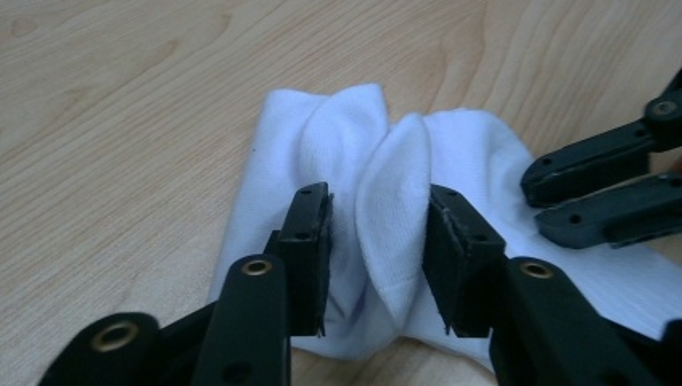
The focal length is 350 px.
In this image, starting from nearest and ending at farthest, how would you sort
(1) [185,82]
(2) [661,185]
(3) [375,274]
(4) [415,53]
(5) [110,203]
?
(3) [375,274], (2) [661,185], (5) [110,203], (1) [185,82], (4) [415,53]

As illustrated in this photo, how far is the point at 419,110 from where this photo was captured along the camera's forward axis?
0.162m

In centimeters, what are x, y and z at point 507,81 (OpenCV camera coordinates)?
(8.6, -5.7, 17.8)

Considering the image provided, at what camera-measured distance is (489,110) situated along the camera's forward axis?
0.166 meters

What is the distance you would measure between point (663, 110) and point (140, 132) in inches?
7.49

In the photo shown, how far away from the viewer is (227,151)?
0.464ft

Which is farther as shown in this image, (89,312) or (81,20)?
(81,20)

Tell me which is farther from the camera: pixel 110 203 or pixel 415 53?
pixel 415 53

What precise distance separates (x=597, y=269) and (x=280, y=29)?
18.0 cm

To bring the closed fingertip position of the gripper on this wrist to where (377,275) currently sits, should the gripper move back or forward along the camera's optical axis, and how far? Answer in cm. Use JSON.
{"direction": "back", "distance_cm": 2.9}

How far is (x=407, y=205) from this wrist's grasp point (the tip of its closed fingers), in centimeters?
2.6

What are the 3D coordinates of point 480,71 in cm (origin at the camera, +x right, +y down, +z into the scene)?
(7.3, -6.3, 18.0)

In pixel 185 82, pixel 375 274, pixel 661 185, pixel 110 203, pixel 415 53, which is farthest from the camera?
pixel 415 53

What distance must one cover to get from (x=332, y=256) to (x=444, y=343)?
0.044 m

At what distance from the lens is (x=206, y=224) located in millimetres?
125

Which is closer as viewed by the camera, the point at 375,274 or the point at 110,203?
the point at 375,274

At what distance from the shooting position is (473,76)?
17.8 cm

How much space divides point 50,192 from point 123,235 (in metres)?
0.035

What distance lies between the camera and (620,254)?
0.129 metres

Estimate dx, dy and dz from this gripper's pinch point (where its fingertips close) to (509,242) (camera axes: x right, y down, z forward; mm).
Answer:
(47, 10, 6)

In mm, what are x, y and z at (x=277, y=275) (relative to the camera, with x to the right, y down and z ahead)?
(-12, 16, 65)

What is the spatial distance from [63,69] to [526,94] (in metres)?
0.221

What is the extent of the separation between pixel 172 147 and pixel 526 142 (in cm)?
15.3

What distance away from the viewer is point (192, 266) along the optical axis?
11.7 cm

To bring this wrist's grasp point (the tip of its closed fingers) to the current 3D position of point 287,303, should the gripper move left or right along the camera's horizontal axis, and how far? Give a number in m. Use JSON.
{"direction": "left", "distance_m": 0.020}

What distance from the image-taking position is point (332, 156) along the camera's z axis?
0.333 feet

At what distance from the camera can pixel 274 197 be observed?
0.341ft
